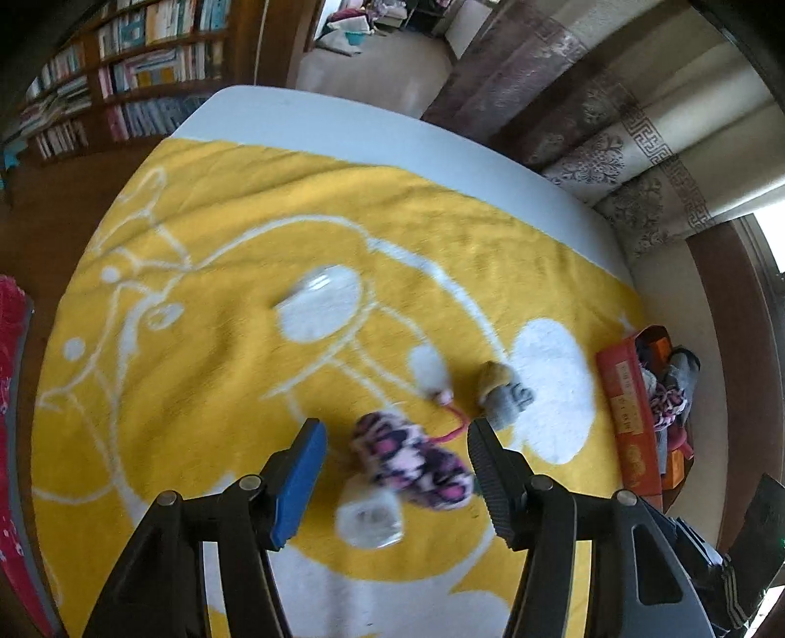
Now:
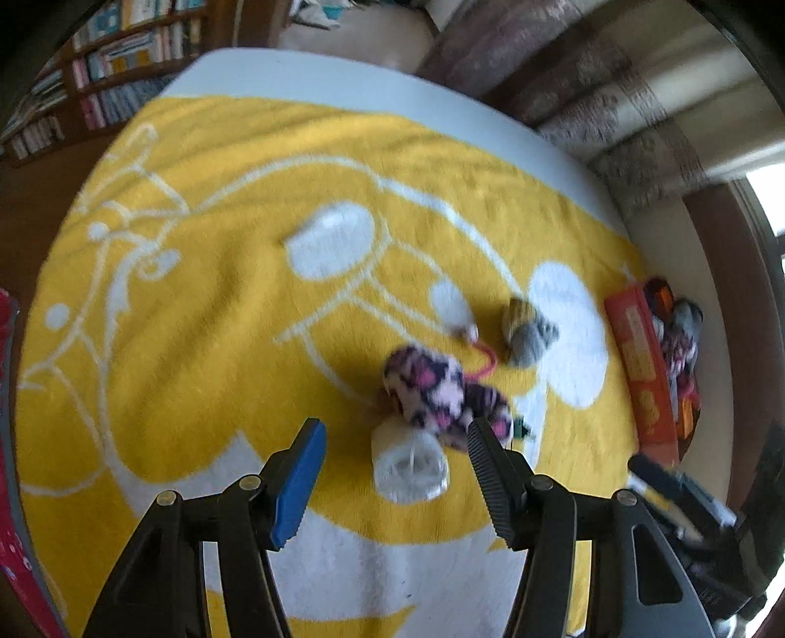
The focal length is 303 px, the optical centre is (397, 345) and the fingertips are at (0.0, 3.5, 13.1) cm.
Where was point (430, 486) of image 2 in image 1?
[387, 537]
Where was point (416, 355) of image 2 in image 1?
[380, 424]
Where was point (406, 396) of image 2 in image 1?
[368, 459]
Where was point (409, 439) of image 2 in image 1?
[370, 495]
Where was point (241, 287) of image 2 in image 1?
[235, 345]
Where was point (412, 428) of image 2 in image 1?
[373, 486]
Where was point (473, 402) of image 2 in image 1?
[430, 467]
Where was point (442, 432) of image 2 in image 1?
[402, 490]
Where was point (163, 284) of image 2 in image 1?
[168, 334]
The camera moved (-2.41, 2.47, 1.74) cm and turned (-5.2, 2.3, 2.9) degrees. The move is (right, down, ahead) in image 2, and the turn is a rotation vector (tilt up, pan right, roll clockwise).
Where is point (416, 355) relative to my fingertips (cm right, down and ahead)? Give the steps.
In image 1: (380, 424)
Lens distortion: small
Corrected for the turn = (380, 424) rotated by (5.2, -2.3, -2.9) degrees = (371, 396)
Disparity in x = 371 - 416 = -45 px
Pixels from centre = 371 - 397 = -26 px
Depth = (focal length * move right - pixels from centre * move ahead) / disparity = (303 * (-2.41) - (-26) * 1.74) / (-45) = (-730.23 - (-45.24)) / (-45) = -684.99 / (-45) = 15.2 cm
Right of the camera = (x - centre x) * depth / focal length = (416 - 397) * 15.2 / 303 = 1.0 cm
Down from the camera = (y - centre y) * depth / focal length = (355 - 345) * 15.2 / 303 = 0.5 cm
Offset = (right, down, depth) - fingertips = (1.0, 0.5, 15.2) - (0.0, 3.5, 13.1) = (1.0, -3.0, 2.1) cm
Would closing now pinch that exact spot? no
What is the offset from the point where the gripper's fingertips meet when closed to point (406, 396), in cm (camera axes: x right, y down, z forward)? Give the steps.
In image 1: (368, 459)
Lens distortion: small
Corrected for the turn = (368, 459) rotated by (5.2, -2.3, -2.9) degrees = (362, 431)
Disparity in x = 362 - 406 = -44 px
Pixels from centre = 362 - 397 = -35 px
Depth = (focal length * move right - pixels from centre * move ahead) / disparity = (303 * (-2.41) - (-35) * 1.74) / (-44) = (-730.23 - (-60.9)) / (-44) = -669.33 / (-44) = 15.2 cm
Right of the camera = (x - centre x) * depth / focal length = (406 - 397) * 15.2 / 303 = 0.5 cm
Down from the camera = (y - centre y) * depth / focal length = (396 - 345) * 15.2 / 303 = 2.6 cm
Offset = (right, down, depth) - fingertips = (0.5, 2.6, 15.2) - (0.0, 3.5, 13.1) = (0.5, -0.9, 2.1) cm
Would closing now pinch that exact spot? no
